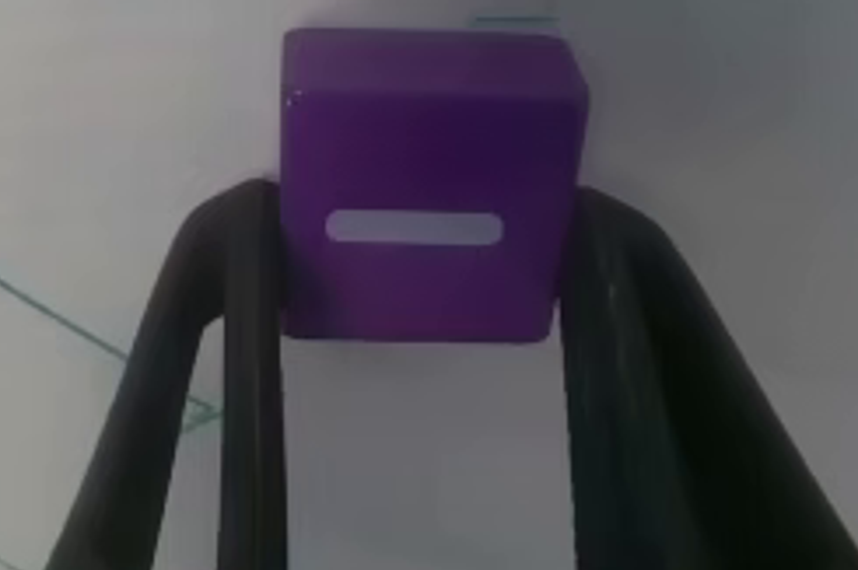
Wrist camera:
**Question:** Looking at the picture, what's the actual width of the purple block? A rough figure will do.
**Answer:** about 3 centimeters

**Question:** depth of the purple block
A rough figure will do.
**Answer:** about 11 centimeters

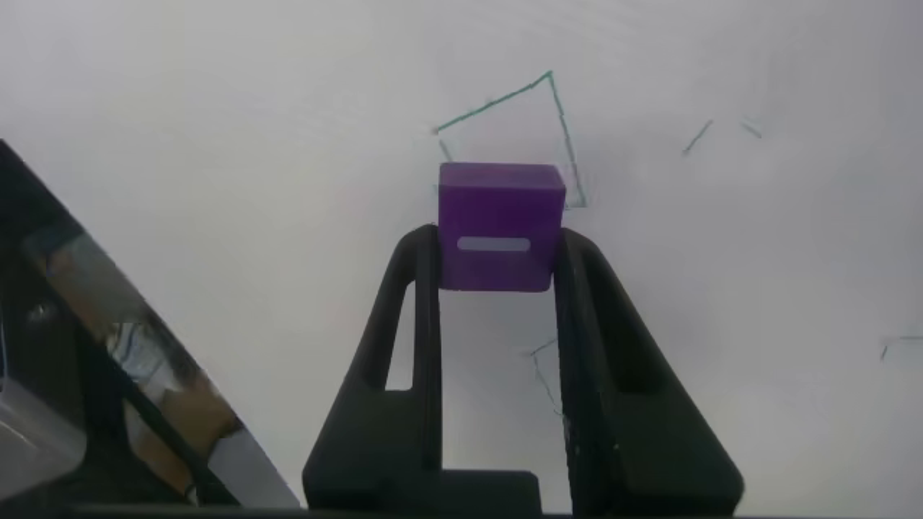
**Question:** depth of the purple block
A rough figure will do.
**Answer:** about 11 centimeters

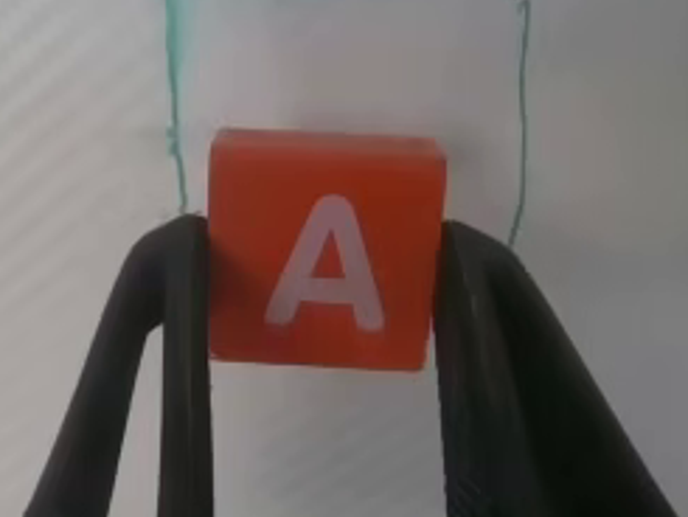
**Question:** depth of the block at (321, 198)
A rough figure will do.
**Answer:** about 12 centimeters

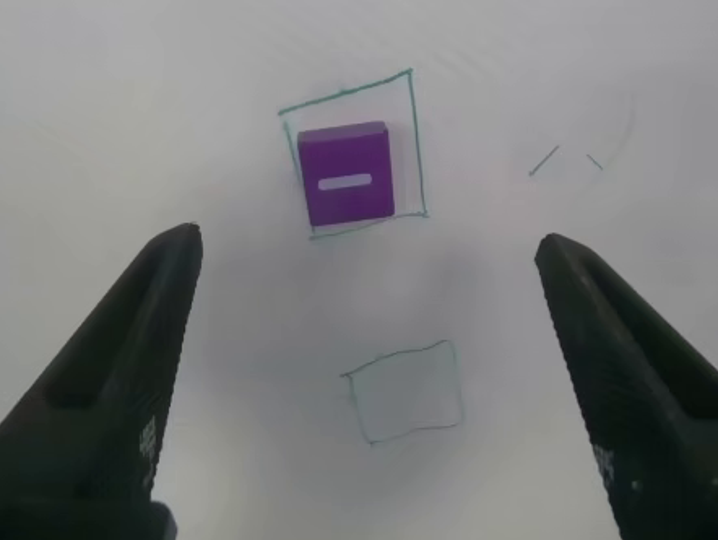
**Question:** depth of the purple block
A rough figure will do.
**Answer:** about 17 centimeters

